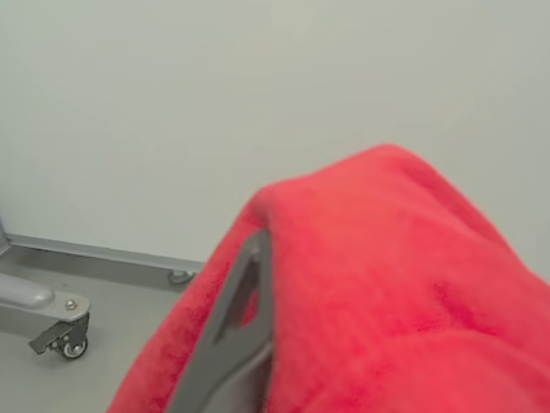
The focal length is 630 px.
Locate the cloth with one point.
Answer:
(475, 341)

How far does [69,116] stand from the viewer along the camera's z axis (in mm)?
768

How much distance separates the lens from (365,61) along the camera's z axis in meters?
0.61

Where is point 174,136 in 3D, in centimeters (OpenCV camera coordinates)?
(-11.7, -8.3, 73.4)

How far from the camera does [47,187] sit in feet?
2.78

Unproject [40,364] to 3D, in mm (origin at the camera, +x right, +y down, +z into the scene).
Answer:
(-299, 202, 794)

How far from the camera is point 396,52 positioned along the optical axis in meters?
0.60

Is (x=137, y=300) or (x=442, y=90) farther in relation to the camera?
(x=137, y=300)

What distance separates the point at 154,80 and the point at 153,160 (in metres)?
0.11

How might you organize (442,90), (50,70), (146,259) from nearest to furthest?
(442,90)
(50,70)
(146,259)

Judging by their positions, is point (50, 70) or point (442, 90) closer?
point (442, 90)

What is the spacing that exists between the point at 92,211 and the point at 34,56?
21.8 cm

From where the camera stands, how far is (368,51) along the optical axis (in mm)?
606

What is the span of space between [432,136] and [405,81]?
0.06 metres

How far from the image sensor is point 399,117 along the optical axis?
2.071 ft

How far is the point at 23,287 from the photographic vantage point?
0.79m

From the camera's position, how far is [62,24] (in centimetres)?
70.1

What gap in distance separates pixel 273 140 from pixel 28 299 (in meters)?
0.38
